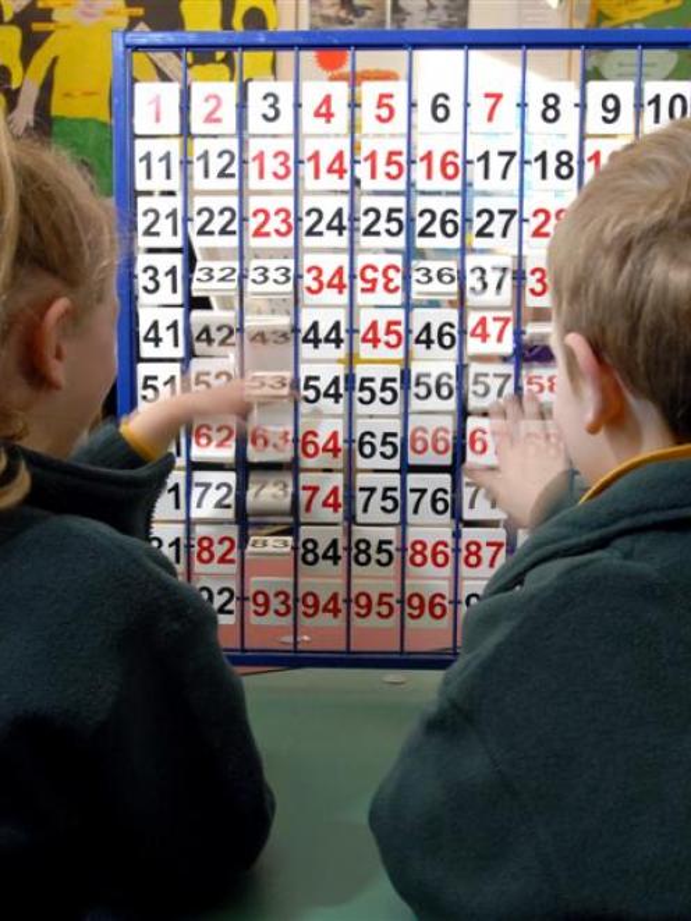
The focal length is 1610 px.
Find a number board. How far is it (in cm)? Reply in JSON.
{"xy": [353, 308], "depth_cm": 135.8}
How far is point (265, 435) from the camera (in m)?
1.375
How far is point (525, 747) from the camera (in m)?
0.935
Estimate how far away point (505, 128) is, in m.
1.343
